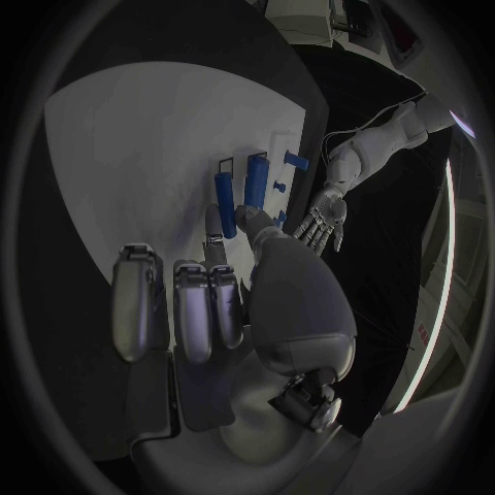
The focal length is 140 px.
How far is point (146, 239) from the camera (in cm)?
9.6
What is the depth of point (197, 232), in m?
0.14
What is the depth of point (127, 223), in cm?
7.8
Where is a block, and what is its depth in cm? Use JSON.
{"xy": [255, 178], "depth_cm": 14.5}
